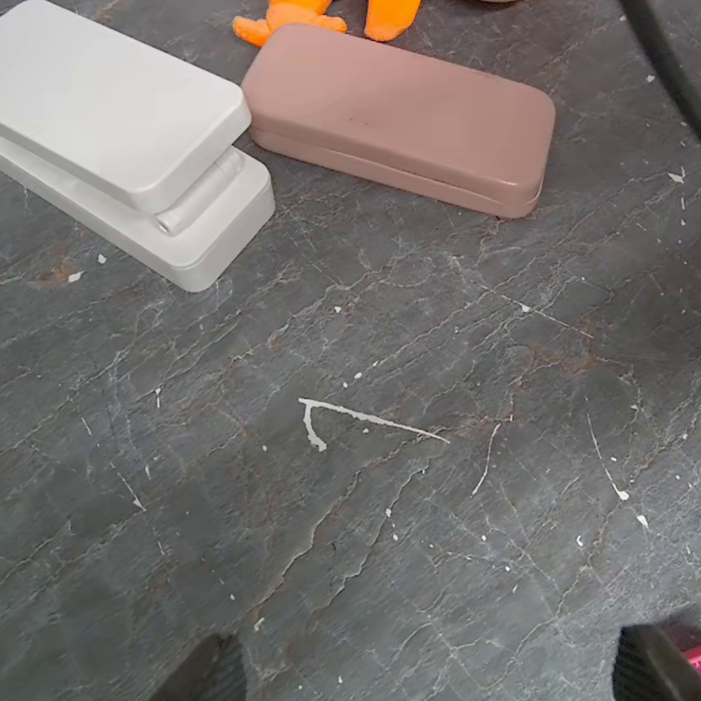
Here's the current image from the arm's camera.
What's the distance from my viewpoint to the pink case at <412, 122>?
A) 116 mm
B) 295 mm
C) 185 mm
B
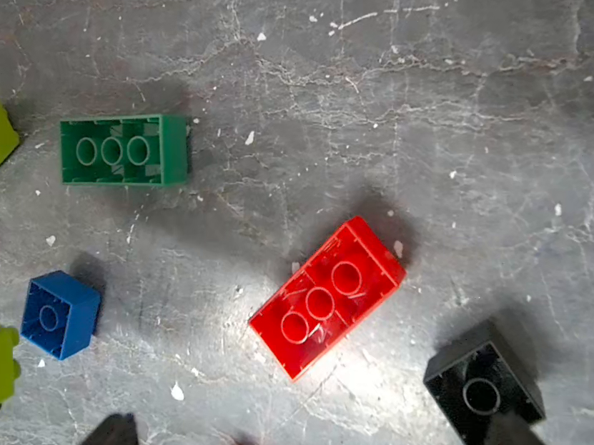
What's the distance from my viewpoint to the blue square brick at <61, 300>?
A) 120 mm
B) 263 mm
B
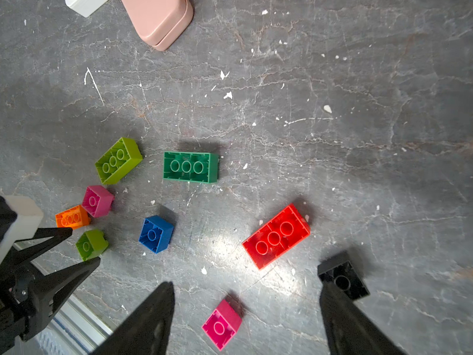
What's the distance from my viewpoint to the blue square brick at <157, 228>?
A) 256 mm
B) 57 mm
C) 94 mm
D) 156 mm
A
